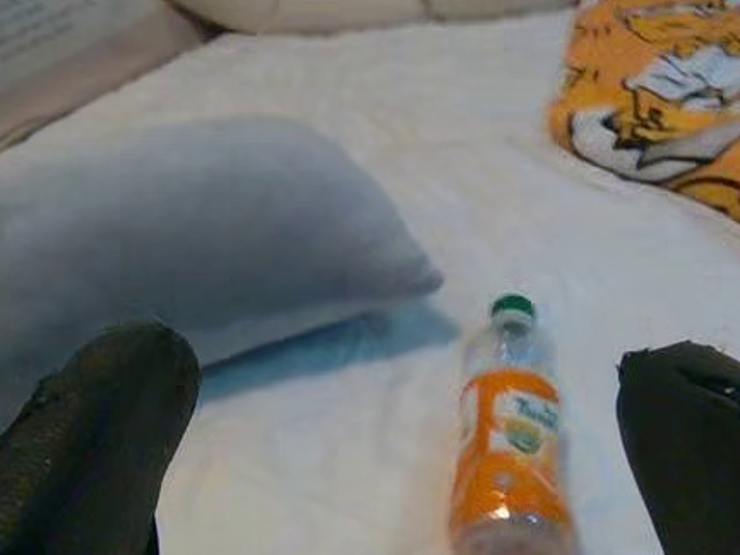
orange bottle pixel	<511, 449>
